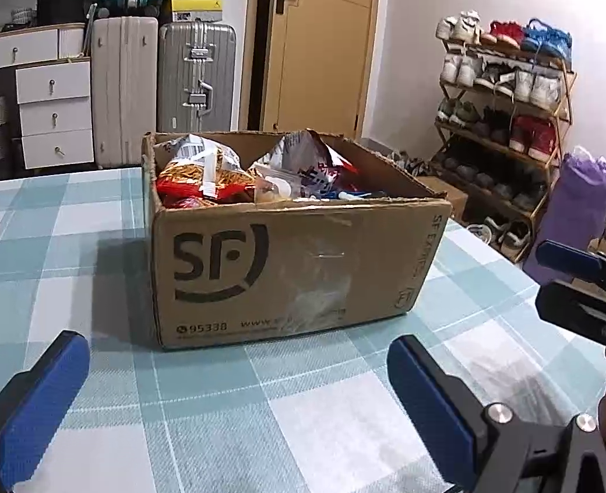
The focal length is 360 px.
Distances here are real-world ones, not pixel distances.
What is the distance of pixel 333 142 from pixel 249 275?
0.791 ft

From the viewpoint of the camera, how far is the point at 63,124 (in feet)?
5.136

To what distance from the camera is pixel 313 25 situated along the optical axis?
229.9cm

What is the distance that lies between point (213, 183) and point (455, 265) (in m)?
0.362

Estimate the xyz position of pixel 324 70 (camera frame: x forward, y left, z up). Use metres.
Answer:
(2.537, -0.206, 1.343)

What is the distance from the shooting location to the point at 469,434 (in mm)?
73

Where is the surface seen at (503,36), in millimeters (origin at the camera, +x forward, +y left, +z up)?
(1472, -1147, 1083)

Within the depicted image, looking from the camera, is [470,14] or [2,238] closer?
[2,238]

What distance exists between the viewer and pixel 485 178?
1.905 m

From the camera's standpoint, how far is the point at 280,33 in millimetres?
2187

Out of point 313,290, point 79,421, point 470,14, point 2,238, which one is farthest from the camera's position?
point 470,14

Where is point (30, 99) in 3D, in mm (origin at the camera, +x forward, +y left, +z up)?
(1391, 1424, 797)

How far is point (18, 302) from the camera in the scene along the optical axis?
265mm

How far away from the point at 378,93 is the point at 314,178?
9.800 feet

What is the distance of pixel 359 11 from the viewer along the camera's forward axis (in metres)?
2.468

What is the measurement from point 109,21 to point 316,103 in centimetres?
166.0

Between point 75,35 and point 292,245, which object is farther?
point 75,35

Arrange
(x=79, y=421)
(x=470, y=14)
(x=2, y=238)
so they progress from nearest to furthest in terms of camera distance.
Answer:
(x=79, y=421), (x=2, y=238), (x=470, y=14)

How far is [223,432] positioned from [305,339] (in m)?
0.121

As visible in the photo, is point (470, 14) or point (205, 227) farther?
point (470, 14)

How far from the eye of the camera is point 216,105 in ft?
6.103

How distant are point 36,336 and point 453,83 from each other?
2.278 m

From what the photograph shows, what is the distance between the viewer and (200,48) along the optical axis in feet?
5.438
